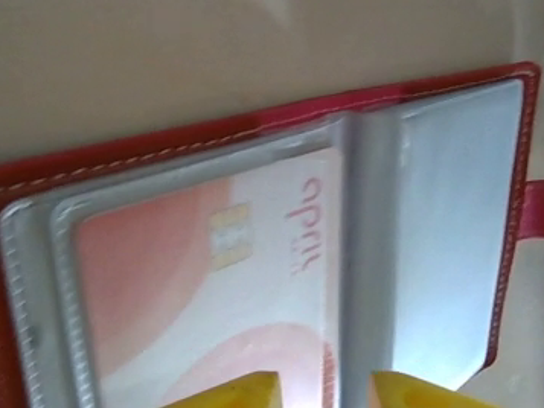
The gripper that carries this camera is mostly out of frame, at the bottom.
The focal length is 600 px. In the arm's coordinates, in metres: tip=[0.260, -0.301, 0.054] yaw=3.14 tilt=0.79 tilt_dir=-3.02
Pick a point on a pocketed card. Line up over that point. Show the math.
Pocketed card: pixel (209, 286)
Spot straight below the gripper: (229, 336)
Gap right in the picture ≈ -0.003 m
Gap up in the picture ≈ 0.012 m
Picture right, in the arm's axes = (cos(yaw), sin(yaw)) = (cos(3.14), sin(3.14)) = (-1.000, 0.002)
Picture up, in the arm's axes = (-sin(yaw), cos(yaw)) = (-0.002, -1.000)
Move = gap right × picture right + gap up × picture up = -0.003 × (-1.000, 0.002) + 0.012 × (-0.002, -1.000) = (0.003, -0.012) m
Target = tip + move = (0.260, -0.301) + (0.003, -0.012) = (0.263, -0.313) m
Distance to move = √(0.003² + (-0.012)²) = 0.012 m
Lined up to begin with (within 0.02 m)? 0.012 < 0.02, so yes
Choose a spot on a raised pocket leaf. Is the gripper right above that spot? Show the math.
Raised pocket leaf: pixel (360, 271)
Spot straight below the gripper: (229, 336)
Gap right in the picture ≈ 0.037 m
Gap up in the picture ≈ -0.002 m
Picture right, in the arm's axes = (cos(yaw), sin(yaw)) = (cos(3.14), sin(3.14)) = (-1.000, 0.002)
Picture up, in the arm's axes = (-sin(yaw), cos(yaw)) = (-0.002, -1.000)
Move = gap right × picture right + gap up × picture up = 0.037 × (-1.000, 0.002) + (-0.002) × (-0.002, -1.000) = (-0.037, 0.002) m
Target = tip + move = (0.260, -0.301) + (-0.037, 0.002) = (0.223, -0.299) m
Distance to move = √((-0.037)² + 0.002²) = 0.037 m
Lined up (within 0.02 m)? 0.037 ≥ 0.02, so no
